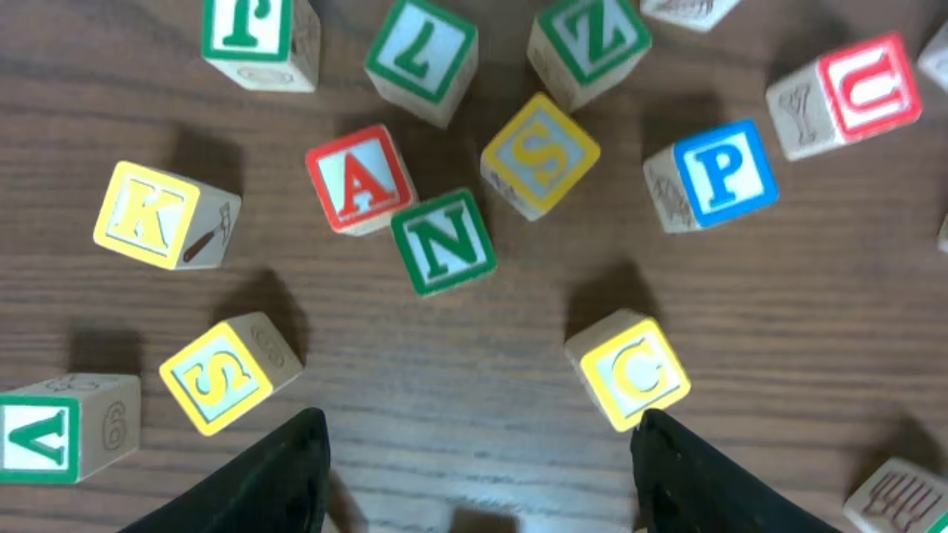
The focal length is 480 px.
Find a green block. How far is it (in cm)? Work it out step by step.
Position in the image: (439, 228)
Endpoints: (427, 201), (460, 283)
Apparent size = √((460 - 427)² + (283 - 201)²) = 88 px
Actual size ≈ 3.0 cm
Distance = focal length · actual size / apparent size = 480 · 3.0 / 88 = 16.4 cm
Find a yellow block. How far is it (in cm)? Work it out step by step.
Position in the image: (633, 370)
Endpoints: (596, 397), (672, 353)
Apparent size = √((672 - 596)² + (397 - 353)²) = 88 px
Actual size ≈ 3.0 cm
Distance = focal length · actual size / apparent size = 480 · 3.0 / 88 = 16.4 cm
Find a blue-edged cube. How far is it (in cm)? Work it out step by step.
Position in the image: (708, 175)
Endpoints: (695, 137), (725, 222)
Apparent size = √((725 - 695)² + (222 - 137)²) = 90 px
Actual size ≈ 3.1 cm
Distance = focal length · actual size / apparent size = 480 · 3.1 / 90 = 16.5 cm
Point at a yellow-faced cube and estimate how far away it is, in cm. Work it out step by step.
Position in the image: (541, 154)
Endpoints: (504, 127), (569, 187)
Apparent size = √((569 - 504)² + (187 - 127)²) = 88 px
Actual size ≈ 3.0 cm
Distance = focal length · actual size / apparent size = 480 · 3.0 / 88 = 16.4 cm
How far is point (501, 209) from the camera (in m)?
0.19
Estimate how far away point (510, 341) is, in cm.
19.5
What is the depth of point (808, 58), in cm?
19.4
